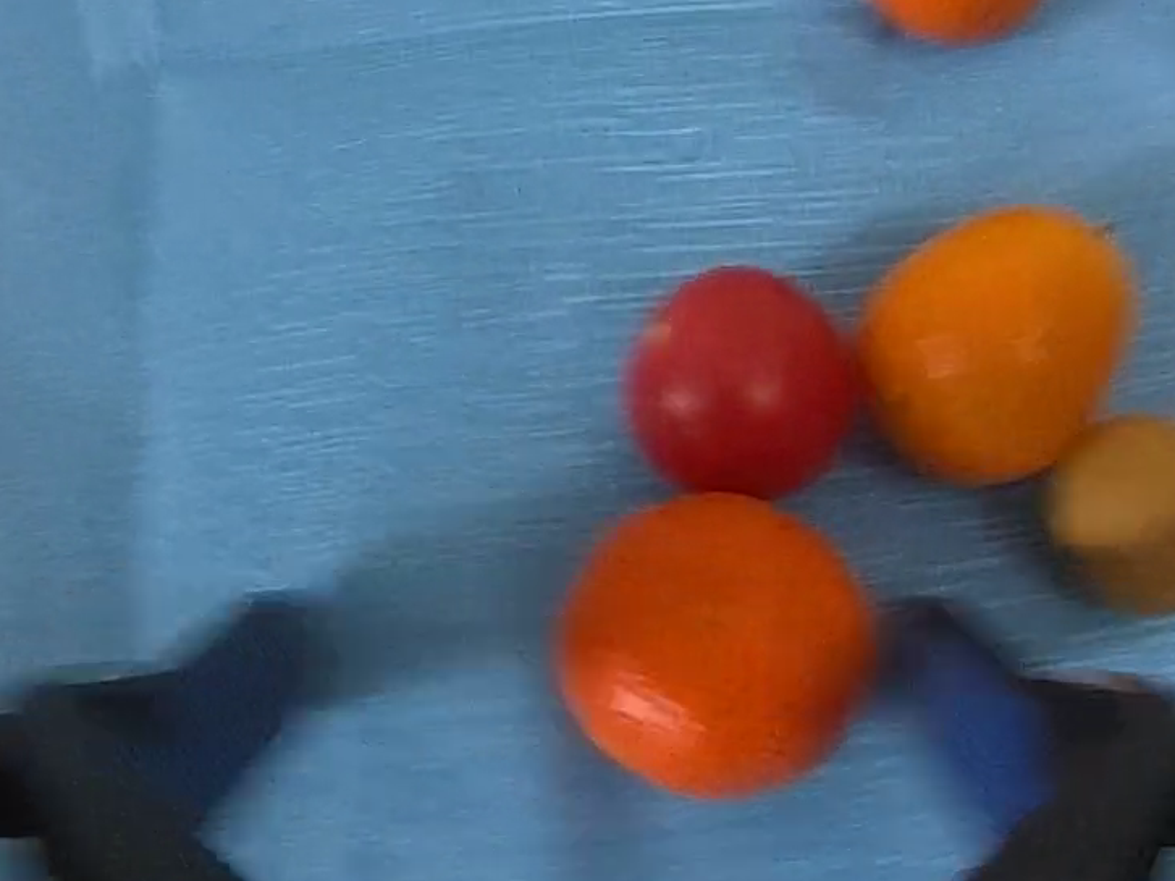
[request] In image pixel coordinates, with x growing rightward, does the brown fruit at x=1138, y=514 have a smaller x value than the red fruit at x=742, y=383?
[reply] No
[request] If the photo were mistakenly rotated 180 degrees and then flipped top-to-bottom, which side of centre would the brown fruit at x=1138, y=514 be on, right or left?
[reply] Left
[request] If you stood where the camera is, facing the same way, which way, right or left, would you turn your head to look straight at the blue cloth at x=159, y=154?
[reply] Left
